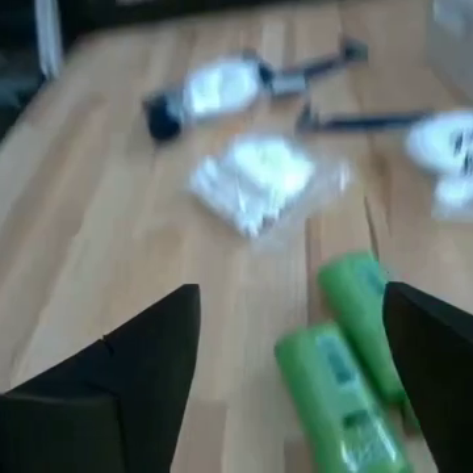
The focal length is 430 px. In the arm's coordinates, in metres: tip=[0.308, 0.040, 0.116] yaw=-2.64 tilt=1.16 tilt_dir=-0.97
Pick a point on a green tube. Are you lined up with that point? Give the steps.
Green tube: at (348, 431)
Where the gripper would land if lowered straight down: (335, 449)
Offset right in the image ≈ 0.006 m
Offset up in the image ≈ 0.007 m
Image right, in the arm's axes = (cos(yaw), sin(yaw)) = (cos(-2.64), sin(-2.64)) = (-0.877, -0.481)
Image up, in the arm's axes = (-sin(yaw), cos(yaw)) = (0.481, -0.877)
Move = offset right × image right + offset up × image up = 0.006 × (-0.877, -0.481) + 0.007 × (0.481, -0.877) = (-0.002, -0.009) m
New position = tip + move = (0.308, 0.040) + (-0.002, -0.009) = (0.306, 0.031) m
Length of the move = √((-0.002)² + (-0.009)²) = 0.009 m
Lined up (within 0.02 m)? 0.009 < 0.02, so yes
